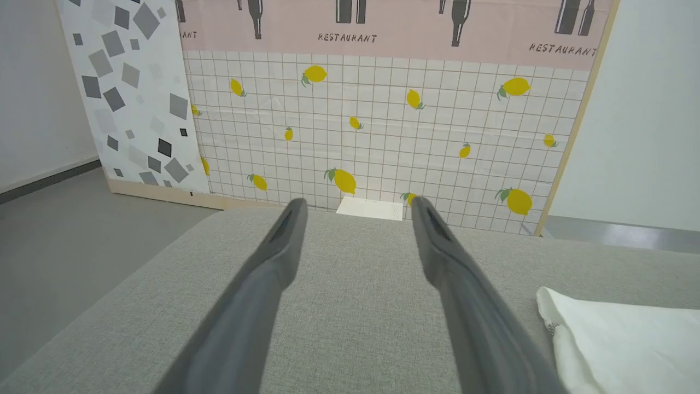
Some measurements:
Q1. Give the range difference of pixel (53, 193) relative to pixel (544, 108). Roughly is fine.
A1. 53 cm

Q2. How far from pixel (529, 179) is pixel (544, 108)? Roughly is fine.
A2. 22 cm

Q3. What's the distance to pixel (529, 179) from the camera position? Roughly is fine.
A3. 86 cm

